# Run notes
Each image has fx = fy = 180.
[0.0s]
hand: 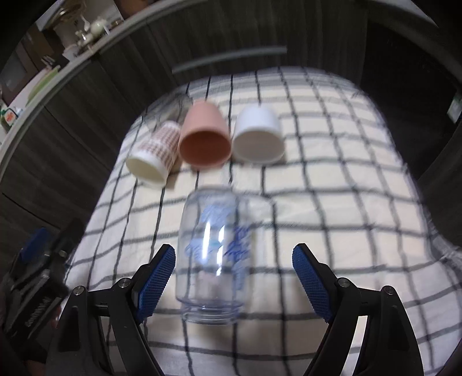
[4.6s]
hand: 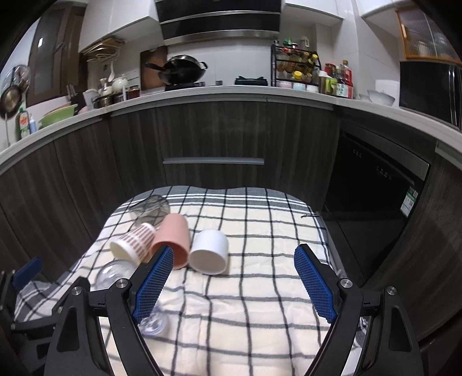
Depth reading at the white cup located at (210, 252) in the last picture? 27.6 centimetres.
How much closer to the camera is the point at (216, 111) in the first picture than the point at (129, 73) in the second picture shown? 88.3 centimetres.
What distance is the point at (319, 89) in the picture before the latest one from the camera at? 29.9 centimetres.
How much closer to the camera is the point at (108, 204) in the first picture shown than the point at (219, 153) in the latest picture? 67.4 centimetres.
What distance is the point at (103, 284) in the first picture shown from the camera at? 20.9 centimetres.
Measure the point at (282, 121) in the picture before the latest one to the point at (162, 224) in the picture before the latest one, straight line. 25.2 centimetres.
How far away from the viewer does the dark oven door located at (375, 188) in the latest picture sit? 51.9 centimetres.
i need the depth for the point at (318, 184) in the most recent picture 99.4 centimetres.
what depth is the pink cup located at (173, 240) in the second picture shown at 28.8 centimetres.
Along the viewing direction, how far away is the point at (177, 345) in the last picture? 18.5 centimetres.
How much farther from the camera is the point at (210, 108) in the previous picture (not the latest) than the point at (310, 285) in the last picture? 16.0 centimetres.
